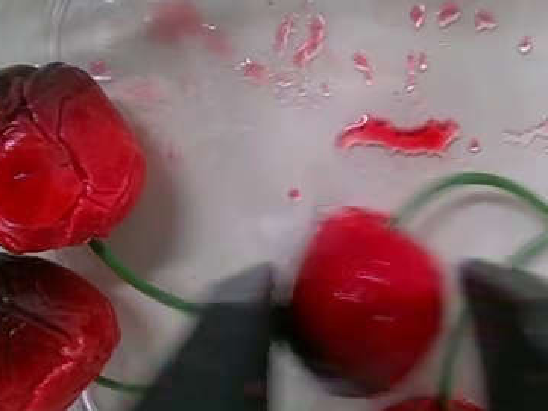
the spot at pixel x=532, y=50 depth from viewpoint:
4 in
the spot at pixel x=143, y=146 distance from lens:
5 in
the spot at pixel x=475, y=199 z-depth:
4 in
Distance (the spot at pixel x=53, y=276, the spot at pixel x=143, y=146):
1 in
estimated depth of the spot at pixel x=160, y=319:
5 in
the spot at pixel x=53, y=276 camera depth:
4 in
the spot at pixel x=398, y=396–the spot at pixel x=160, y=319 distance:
2 in
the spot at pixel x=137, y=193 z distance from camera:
4 in
